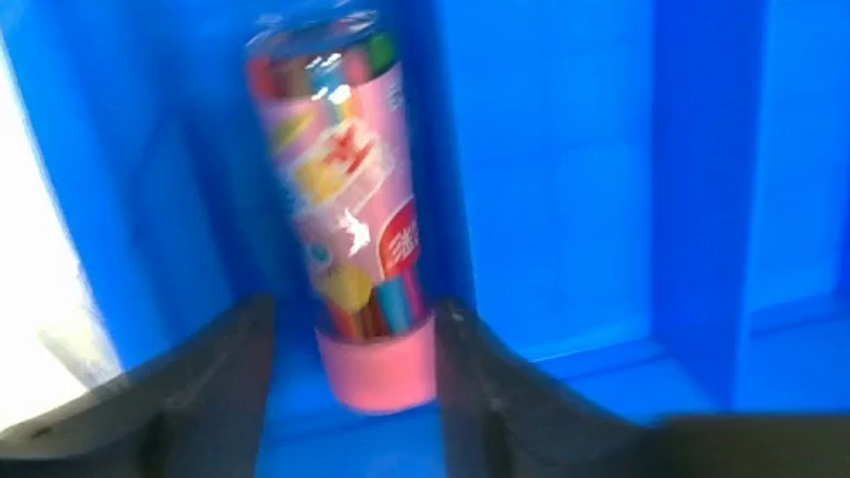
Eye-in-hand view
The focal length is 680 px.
Q: How far ahead along the tool axis is the pink tube from the TCP? Answer in a sentence.
A: The pink tube lies ahead of the gripper tips, along the gripper axis, by 4.8 cm.
Q: Tell me the sideways distance I'd have to cover to line up with the blue tray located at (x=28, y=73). Answer in a sentence.
A: Relative to the jaws, the side-to-side position of the blue tray is 6.2 cm to the left.
Q: how far left or right do the fingers have to go to be in line with the pink tube
Answer in a sentence.
A: To be in line with the pink tube, the fingertips should slide 0.6 cm to the left.
